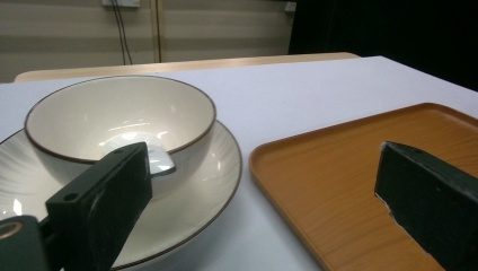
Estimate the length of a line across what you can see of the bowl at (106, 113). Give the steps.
Real size: about 10.7 cm
Opposite edges: (25, 117), (208, 145)
Size in pixels = sqrt((208 - 25)^2 + (145 - 117)^2) = 185 px
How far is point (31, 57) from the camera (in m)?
1.073
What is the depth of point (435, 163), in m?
0.072
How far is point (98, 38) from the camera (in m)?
1.175
